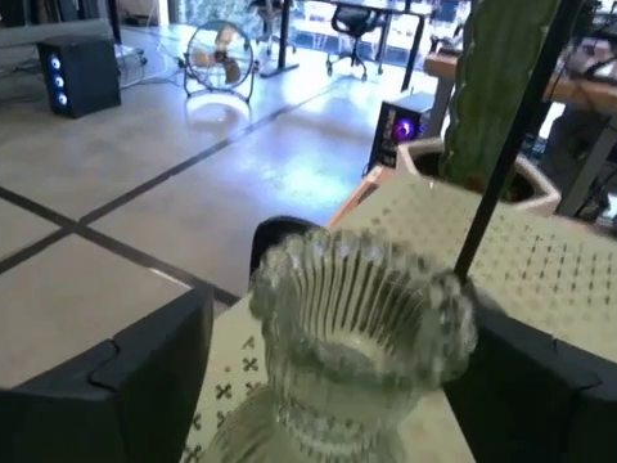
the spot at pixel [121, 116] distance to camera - 3.0 m
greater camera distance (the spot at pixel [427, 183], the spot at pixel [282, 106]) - the spot at pixel [282, 106]
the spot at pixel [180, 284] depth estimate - 1.6 m
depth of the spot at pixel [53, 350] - 1.3 m
